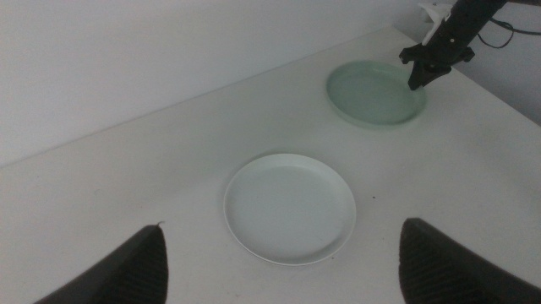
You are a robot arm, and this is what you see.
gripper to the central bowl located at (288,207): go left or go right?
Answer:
right
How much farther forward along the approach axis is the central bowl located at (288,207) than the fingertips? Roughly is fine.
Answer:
0.39 m
